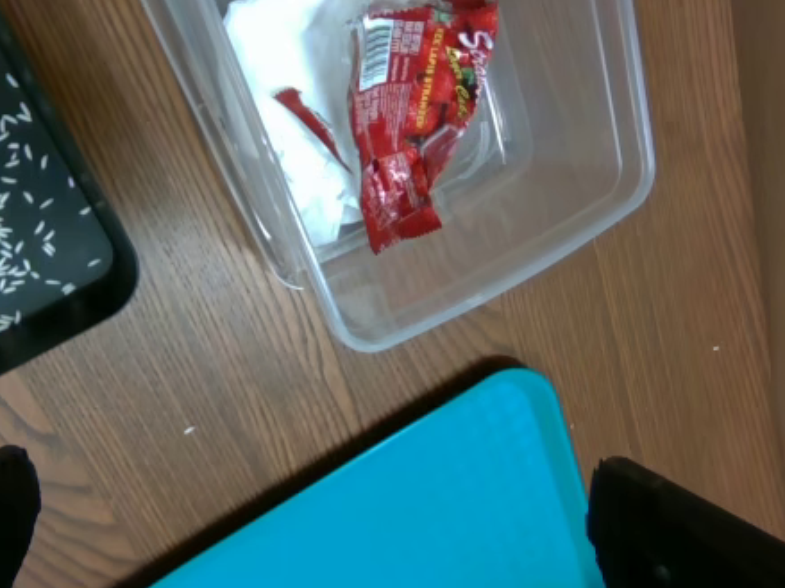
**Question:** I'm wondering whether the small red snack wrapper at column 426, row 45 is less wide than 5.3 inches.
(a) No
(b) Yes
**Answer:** b

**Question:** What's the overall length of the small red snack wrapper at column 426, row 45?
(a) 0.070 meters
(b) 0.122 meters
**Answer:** b

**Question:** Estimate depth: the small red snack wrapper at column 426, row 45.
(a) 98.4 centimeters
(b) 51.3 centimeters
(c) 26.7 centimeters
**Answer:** c

